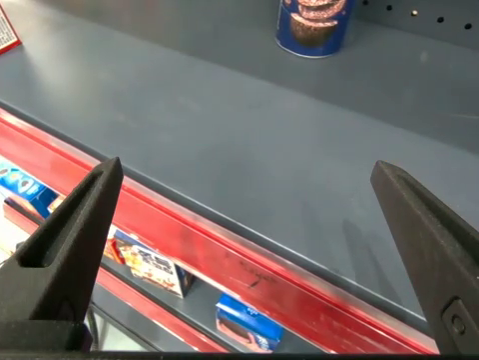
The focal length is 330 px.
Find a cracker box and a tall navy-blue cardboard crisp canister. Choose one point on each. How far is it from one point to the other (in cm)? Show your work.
Cracker box: pixel (243, 324), depth ≈ 44.7 cm
Tall navy-blue cardboard crisp canister: pixel (312, 19), depth ≈ 28.5 cm
Offset in the image plane ≈ 34.3 cm
Depth offset = 44.7 - 28.5 = 16.2 cm
Total distance = √(offset in the image plane² + depth offset²) = √(34.3² + 16.2²) = 37.9 cm
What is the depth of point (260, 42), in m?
0.323
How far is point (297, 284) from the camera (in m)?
0.181
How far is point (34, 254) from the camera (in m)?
0.080
